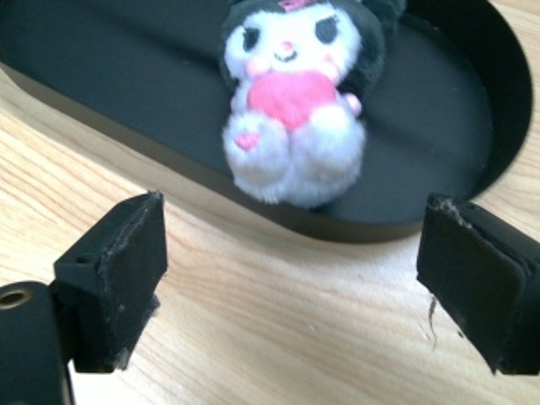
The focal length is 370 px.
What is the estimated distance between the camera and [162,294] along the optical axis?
0.157m

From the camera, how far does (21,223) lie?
16.8 cm

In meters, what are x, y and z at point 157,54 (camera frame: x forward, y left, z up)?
(0.200, 0.062, 0.081)

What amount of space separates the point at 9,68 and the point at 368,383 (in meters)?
0.209

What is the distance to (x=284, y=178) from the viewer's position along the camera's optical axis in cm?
13.4

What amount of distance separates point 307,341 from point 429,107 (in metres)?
0.132

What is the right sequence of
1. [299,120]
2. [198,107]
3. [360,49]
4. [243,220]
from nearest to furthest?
[299,120]
[360,49]
[243,220]
[198,107]

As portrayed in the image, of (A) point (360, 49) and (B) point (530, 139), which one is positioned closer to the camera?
(A) point (360, 49)

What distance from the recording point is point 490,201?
17.5 centimetres

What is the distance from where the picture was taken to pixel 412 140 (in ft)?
0.602

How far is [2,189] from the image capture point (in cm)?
17.4

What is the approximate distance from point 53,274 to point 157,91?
4.04 inches

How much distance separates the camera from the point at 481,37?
189 mm

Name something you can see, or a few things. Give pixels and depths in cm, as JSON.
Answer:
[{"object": "black oval tray", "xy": [446, 93], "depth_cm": 19.4}, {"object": "small plush toy", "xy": [294, 108], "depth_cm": 12.9}]

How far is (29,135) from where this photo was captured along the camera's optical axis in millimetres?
185

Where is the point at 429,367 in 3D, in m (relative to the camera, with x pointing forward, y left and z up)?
(0.148, -0.064, -0.066)

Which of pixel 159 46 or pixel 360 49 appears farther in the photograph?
pixel 159 46
